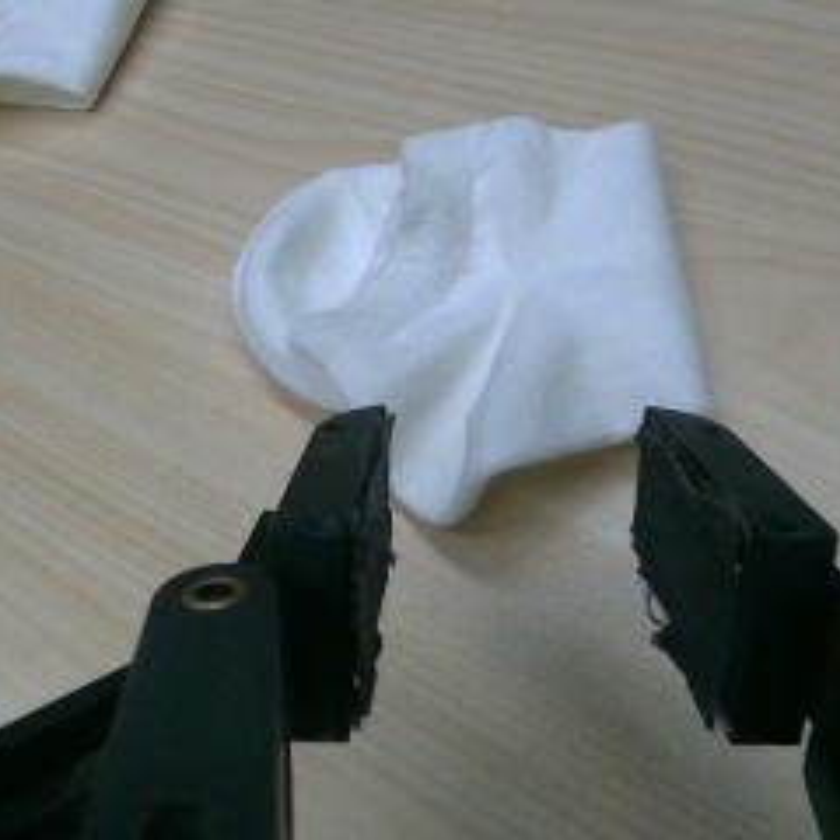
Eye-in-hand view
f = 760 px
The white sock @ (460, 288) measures 9 cm across.
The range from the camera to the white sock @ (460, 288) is 16 cm.
